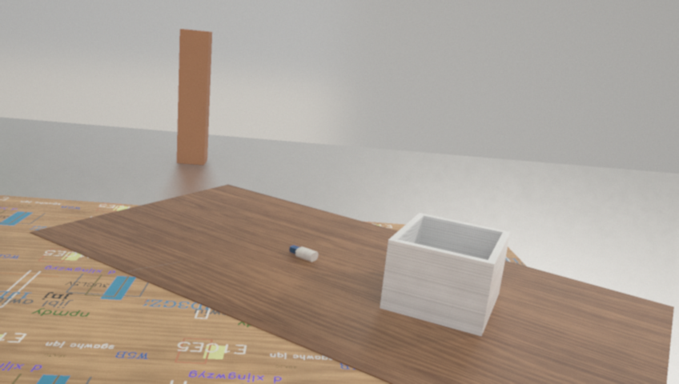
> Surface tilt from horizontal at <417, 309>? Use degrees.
90
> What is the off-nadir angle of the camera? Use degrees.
75
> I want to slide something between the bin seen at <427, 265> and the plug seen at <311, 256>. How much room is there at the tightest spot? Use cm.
10
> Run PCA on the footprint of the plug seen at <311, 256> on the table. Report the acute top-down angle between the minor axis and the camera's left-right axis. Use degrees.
58
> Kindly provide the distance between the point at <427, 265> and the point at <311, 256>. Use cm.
17
